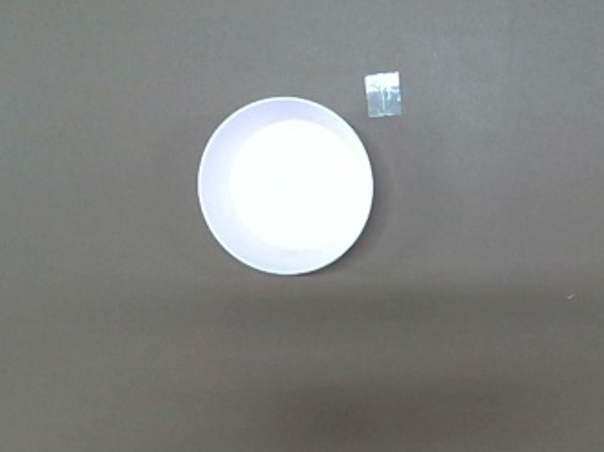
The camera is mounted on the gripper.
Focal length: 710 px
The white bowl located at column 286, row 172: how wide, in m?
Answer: I'd estimate 0.121 m.
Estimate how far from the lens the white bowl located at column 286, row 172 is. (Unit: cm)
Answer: 52.1 cm from the camera.
